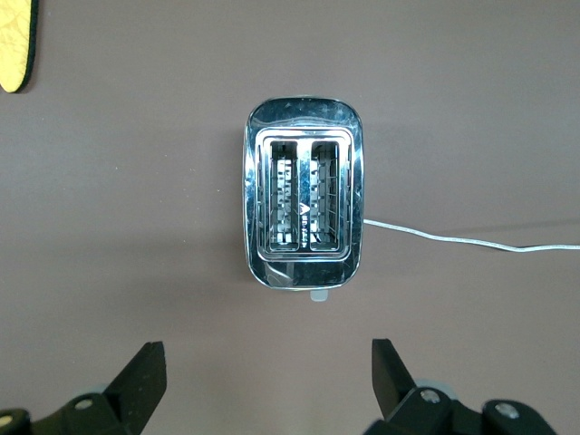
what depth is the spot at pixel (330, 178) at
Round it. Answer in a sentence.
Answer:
The camera sees the spot at pixel (330, 178) at a depth of 47 cm.
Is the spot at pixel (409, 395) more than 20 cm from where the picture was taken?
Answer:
No
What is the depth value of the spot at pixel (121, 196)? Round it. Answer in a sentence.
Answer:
Relative to the camera, the spot at pixel (121, 196) sits at a depth of 61 cm.
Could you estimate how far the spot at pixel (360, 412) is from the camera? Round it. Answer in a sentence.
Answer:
The spot at pixel (360, 412) lies at roughly 66 cm from the camera.
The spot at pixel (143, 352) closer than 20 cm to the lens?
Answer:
Yes
